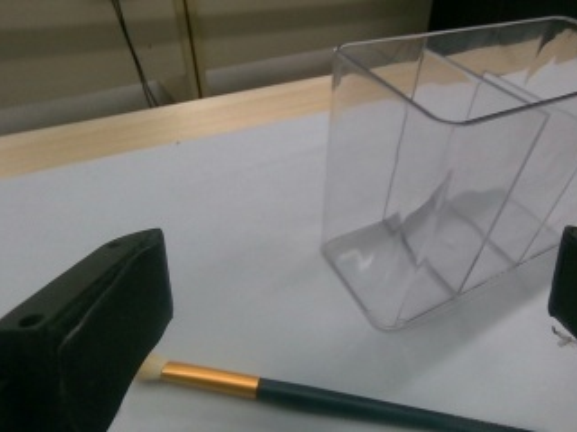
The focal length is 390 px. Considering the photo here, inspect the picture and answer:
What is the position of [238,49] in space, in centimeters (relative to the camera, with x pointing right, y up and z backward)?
(-17.4, 59.8, -141.6)

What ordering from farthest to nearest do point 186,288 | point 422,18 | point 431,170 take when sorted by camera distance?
1. point 422,18
2. point 186,288
3. point 431,170

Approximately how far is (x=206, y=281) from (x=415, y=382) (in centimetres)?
10.0

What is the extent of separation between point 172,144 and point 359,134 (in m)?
0.168

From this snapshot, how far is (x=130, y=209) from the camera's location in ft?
0.725

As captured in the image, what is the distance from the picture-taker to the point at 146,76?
1.303 meters

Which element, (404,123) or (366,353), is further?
(366,353)

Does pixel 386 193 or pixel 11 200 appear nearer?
pixel 386 193

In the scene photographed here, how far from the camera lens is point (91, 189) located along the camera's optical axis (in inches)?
9.18

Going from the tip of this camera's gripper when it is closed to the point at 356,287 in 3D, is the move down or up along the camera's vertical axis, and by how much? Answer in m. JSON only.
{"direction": "down", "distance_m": 0.024}

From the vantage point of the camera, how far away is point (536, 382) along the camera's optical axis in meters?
0.147

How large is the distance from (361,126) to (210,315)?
0.334 feet

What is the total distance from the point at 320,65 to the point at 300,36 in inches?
6.45

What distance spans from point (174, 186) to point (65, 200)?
57 millimetres

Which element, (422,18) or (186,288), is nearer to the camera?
(186,288)

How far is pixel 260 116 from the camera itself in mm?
341

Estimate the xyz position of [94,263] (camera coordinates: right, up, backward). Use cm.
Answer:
(-3.5, -0.9, -7.3)

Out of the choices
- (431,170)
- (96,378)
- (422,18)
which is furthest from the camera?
(422,18)

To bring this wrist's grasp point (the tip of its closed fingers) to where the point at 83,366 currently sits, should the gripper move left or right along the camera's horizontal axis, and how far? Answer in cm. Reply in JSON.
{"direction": "left", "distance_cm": 5.0}

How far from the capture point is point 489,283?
183 millimetres

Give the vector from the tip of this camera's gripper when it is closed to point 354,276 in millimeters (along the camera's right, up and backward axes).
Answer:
(10, -19, -58)

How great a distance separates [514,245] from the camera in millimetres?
168

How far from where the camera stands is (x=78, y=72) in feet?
3.924

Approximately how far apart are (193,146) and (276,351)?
0.159 metres

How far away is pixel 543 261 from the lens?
19.3 centimetres

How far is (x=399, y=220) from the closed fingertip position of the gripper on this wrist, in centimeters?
2.5

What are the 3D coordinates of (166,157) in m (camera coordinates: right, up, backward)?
(-0.077, 0.038, -0.257)
